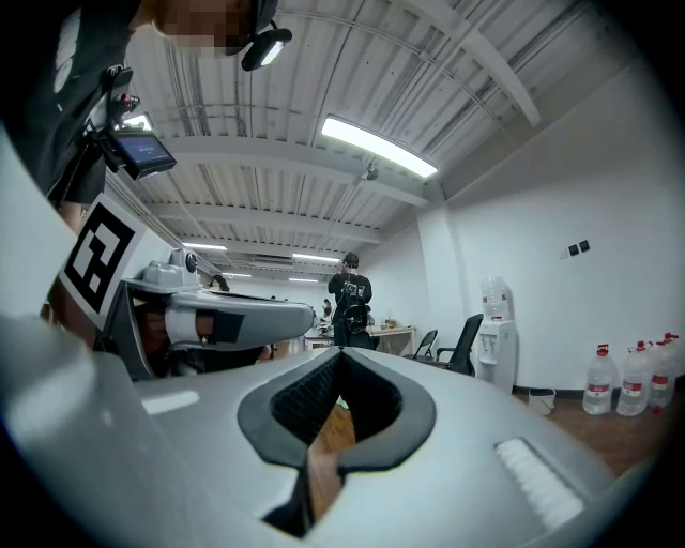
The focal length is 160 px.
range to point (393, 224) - 3.3 m
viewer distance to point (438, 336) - 1.9 m
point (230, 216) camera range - 2.8 m
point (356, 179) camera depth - 1.9 m
